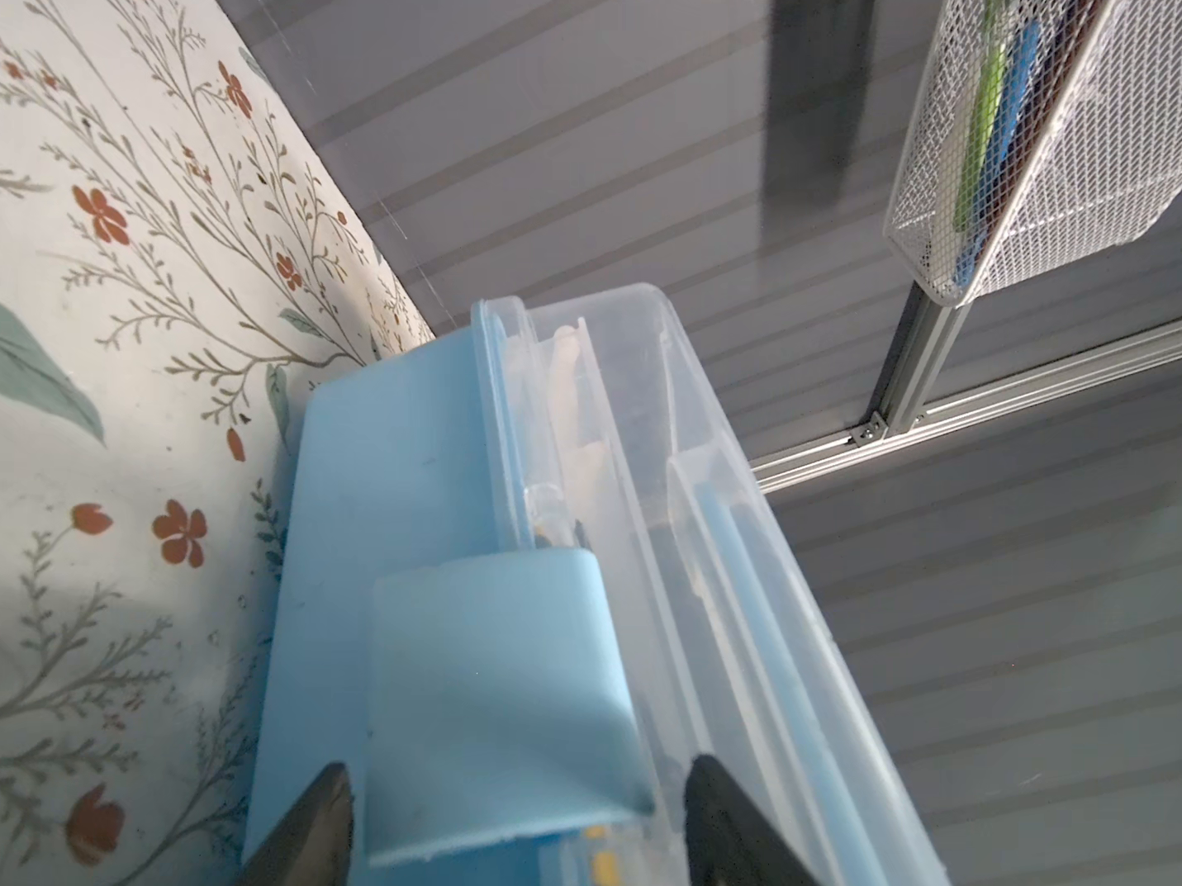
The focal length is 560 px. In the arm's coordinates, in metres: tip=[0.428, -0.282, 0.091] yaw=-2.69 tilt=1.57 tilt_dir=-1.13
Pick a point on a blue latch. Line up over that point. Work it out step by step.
Blue latch: at (496, 690)
Spot straight below the gripper: (512, 795)
Offset right in the picture ≈ -0.010 m
Offset up in the picture ≈ 0.012 m
Picture right, in the arm's axes = (cos(yaw), sin(yaw)) = (cos(-2.69), sin(-2.69)) = (-0.900, -0.436)
Picture up, in the arm's axes = (-sin(yaw), cos(yaw)) = (0.436, -0.900)
Move = offset right × picture right + offset up × picture up = -0.010 × (-0.900, -0.436) + 0.012 × (0.436, -0.900) = (0.014, -0.006) m
New position = tip + move = (0.428, -0.282) + (0.014, -0.006) = (0.442, -0.288) m
Distance to move = √(0.014² + (-0.006)²) = 0.015 m
Lined up already (within 0.02 m)? 0.015 < 0.02, so yes
